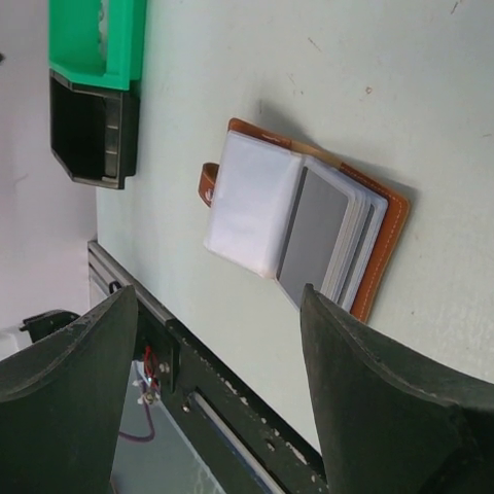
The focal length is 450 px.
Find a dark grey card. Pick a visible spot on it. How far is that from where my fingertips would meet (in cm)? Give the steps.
Where the fingertips would meet: at (217, 297), depth ≈ 14.9 cm
Dark grey card: at (322, 203), depth ≈ 26.6 cm
Ahead = object depth - fingertip depth = 26.6 - 14.9 = 11.7 cm
Right of the fingertips ≈ 6.2 cm
Down from the fingertips ≈ -4.3 cm
Total distance = sqrt(ahead^2 + right^2 + down^2) = sqrt(11.7^2 + 6.2^2 + (-4.3)^2) = 13.9 cm
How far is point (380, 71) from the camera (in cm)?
24.0
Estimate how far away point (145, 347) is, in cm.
57.9
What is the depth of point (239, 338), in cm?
40.2
